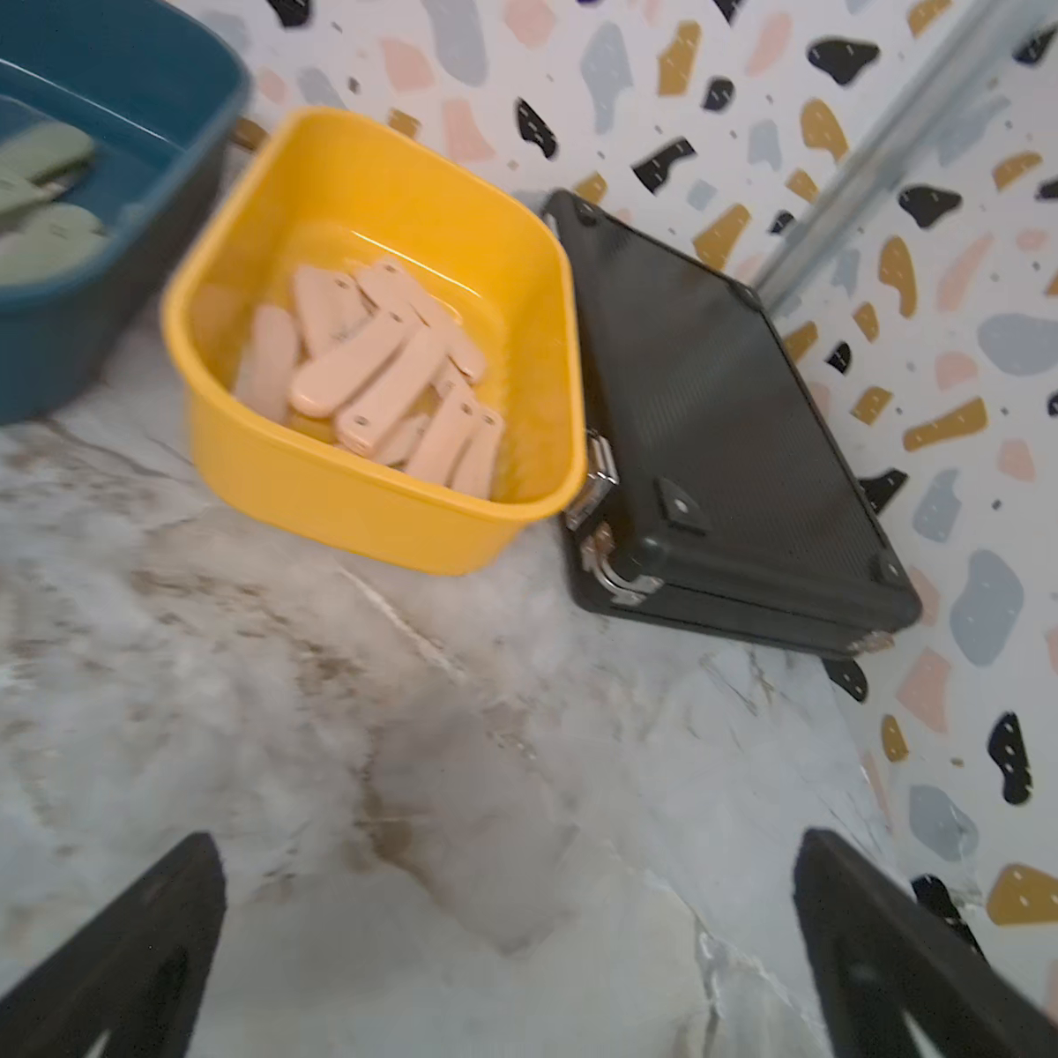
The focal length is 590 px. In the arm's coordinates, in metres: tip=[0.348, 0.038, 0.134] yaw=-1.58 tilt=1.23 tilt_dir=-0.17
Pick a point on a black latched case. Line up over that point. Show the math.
Black latched case: pixel (722, 526)
Going straight down, the gripper lands at: (347, 970)
Gap right in the image ≈ 0.134 m
Gap up in the image ≈ 0.163 m
Image right, in the arm's axes = (cos(yaw), sin(yaw)) = (cos(-1.58), sin(-1.58)) = (-0.009, -1.000)
Image up, in the arm's axes = (-sin(yaw), cos(yaw)) = (1.000, -0.009)
Move = gap right · image right + gap up · image up = 0.134 · (-0.009, -1.000) + 0.163 · (1.000, -0.009) = (0.162, -0.135) m
Target = tip + move = (0.348, 0.038) + (0.162, -0.135) = (0.510, -0.097) m
Length of the move = √(0.162² + (-0.135)²) = 0.211 m
Lined up before moving (within 0.02 m)? 0.211 ≥ 0.02, so no
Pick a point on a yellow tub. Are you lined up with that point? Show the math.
Yellow tub: pixel (346, 196)
Going straight down, the gripper lands at: (347, 970)
Gap right in the image ≈ -0.077 m
Gap up in the image ≈ 0.340 m
Image right, in the arm's axes = (cos(yaw), sin(yaw)) = (cos(-1.58), sin(-1.58)) = (-0.009, -1.000)
Image up, in the arm's axes = (-sin(yaw), cos(yaw)) = (1.000, -0.009)
Move = gap right · image right + gap up · image up = -0.077 · (-0.009, -1.000) + 0.340 · (1.000, -0.009) = (0.341, 0.074) m
Target = tip + move = (0.348, 0.038) + (0.341, 0.074) = (0.689, 0.112) m
Length of the move = √(0.341² + 0.074²) = 0.349 m
Lined up (within 0.02 m)? 0.349 ≥ 0.02, so no
